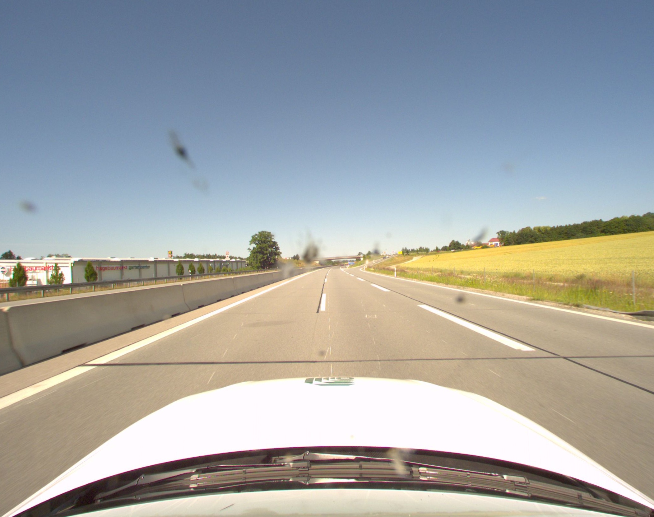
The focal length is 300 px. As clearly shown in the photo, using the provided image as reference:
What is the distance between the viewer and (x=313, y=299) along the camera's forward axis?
1316 centimetres

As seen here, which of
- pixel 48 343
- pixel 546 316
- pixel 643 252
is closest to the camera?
pixel 48 343

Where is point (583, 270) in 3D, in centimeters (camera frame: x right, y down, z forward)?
(2505, 120, 2961)

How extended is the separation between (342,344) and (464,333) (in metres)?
2.75

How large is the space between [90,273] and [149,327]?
69.3 m

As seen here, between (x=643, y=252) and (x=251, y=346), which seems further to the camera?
(x=643, y=252)

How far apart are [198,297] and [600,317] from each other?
1313cm

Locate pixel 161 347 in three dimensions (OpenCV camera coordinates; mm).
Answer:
(-3163, 1667, 5707)

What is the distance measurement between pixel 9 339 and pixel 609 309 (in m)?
14.2

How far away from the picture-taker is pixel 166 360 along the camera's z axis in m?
4.88

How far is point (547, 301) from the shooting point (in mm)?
11336

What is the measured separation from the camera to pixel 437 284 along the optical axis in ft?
72.9

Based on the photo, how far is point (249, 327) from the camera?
739 cm

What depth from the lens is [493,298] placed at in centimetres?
1263

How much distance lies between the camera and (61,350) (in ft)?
18.4

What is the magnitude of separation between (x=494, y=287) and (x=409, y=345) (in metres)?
15.4

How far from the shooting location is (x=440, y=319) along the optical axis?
8216mm

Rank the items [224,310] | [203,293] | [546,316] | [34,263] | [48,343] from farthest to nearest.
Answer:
[34,263]
[203,293]
[224,310]
[546,316]
[48,343]

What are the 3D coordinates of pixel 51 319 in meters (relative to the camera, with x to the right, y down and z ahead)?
(-5.26, 1.15, 5.71)

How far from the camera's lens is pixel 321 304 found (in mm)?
11601

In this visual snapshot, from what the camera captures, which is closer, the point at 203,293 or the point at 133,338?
the point at 133,338

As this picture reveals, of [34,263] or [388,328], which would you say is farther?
[34,263]

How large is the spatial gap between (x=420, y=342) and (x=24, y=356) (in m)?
6.91
